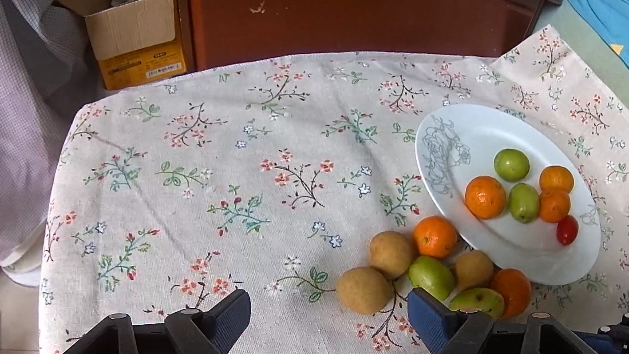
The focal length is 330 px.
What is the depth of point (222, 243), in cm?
20.7
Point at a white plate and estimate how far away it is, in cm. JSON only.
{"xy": [458, 139], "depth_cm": 29.2}
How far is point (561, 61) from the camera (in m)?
0.335
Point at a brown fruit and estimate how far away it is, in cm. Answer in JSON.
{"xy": [365, 292], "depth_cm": 17.8}
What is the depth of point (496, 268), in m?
0.211
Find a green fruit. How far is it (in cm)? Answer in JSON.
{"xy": [510, 161], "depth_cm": 25.9}
